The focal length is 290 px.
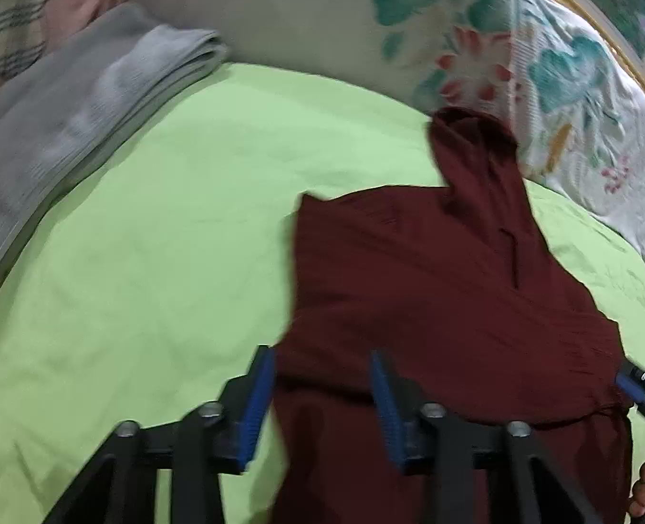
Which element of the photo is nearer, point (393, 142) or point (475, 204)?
point (475, 204)

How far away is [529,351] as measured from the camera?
0.23 metres

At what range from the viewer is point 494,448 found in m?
0.06

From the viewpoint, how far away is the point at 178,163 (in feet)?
0.82

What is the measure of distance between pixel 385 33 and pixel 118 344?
0.48 metres

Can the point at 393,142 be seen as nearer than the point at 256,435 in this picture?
No

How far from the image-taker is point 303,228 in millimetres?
233

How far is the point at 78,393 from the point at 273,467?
0.423ft

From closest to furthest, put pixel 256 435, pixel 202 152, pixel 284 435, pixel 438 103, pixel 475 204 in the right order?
pixel 256 435 → pixel 284 435 → pixel 202 152 → pixel 475 204 → pixel 438 103

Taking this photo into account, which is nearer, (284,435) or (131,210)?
(284,435)

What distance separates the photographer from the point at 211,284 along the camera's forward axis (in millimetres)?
195

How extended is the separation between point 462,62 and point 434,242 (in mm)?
318

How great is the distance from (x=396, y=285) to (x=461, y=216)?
0.15m

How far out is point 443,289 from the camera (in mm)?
235

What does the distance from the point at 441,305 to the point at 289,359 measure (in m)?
0.13

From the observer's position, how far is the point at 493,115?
0.37 meters

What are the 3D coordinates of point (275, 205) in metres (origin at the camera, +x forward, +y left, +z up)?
(0.252, 0.041, 0.049)

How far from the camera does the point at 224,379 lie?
0.524 ft

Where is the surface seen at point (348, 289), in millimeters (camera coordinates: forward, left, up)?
(205, -18, -19)

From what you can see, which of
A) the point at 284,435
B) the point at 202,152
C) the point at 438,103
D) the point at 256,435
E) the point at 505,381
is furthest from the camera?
the point at 438,103

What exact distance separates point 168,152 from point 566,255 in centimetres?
56.4

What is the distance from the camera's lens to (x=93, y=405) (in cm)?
12.1

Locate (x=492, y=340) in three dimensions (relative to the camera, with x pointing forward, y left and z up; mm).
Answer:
(222, -150, -66)
